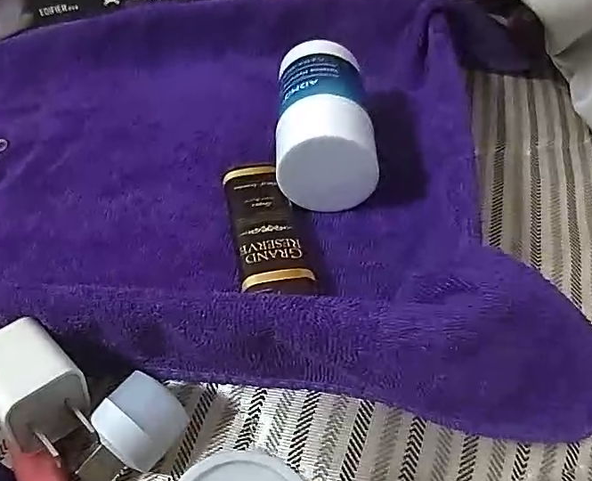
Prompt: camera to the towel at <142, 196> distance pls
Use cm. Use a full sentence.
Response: In this image, the depth of the towel at <142, 196> is roughly 22.3 centimeters.

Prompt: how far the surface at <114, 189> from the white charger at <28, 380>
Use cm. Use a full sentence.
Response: distance from the surface at <114, 189> to the white charger at <28, 380> is roughly 11.5 centimeters

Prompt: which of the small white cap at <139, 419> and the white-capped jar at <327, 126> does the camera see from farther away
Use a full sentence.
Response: Between the white-capped jar at <327, 126> and the small white cap at <139, 419>, the one that lies farther from the camera is the white-capped jar.

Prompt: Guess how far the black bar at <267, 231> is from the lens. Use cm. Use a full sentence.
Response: From the lens, the black bar at <267, 231> is about 18.5 centimeters away.

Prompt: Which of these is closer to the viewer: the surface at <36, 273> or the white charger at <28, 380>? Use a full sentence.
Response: Comparing the surface at <36, 273> and the white charger at <28, 380>, the smaller distance from the camera belongs to the white charger at <28, 380>.

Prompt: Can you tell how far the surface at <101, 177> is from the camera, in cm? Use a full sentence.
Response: In camera coordinates, the surface at <101, 177> has a depth of 23.7 centimeters.

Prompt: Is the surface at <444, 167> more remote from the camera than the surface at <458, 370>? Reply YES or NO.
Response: YES

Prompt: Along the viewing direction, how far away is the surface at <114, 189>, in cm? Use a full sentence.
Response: The camera is separated from the surface at <114, 189> by 22.9 centimeters.

